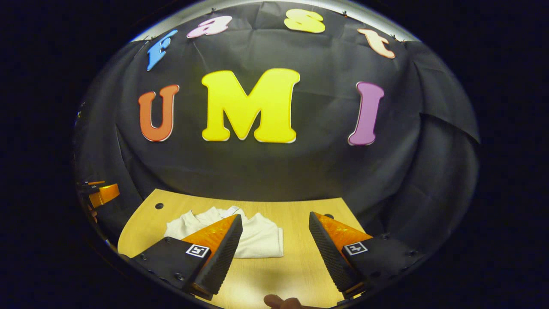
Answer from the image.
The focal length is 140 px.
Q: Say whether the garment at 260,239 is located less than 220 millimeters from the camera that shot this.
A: No.
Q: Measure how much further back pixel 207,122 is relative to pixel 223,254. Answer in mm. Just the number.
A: 393
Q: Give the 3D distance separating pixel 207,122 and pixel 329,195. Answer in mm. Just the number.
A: 678
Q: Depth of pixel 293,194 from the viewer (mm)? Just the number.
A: 630
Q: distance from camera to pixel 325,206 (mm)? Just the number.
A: 654
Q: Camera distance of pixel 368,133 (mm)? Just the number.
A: 495
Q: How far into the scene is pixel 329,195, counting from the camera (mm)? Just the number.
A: 643
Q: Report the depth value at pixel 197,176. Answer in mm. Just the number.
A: 570
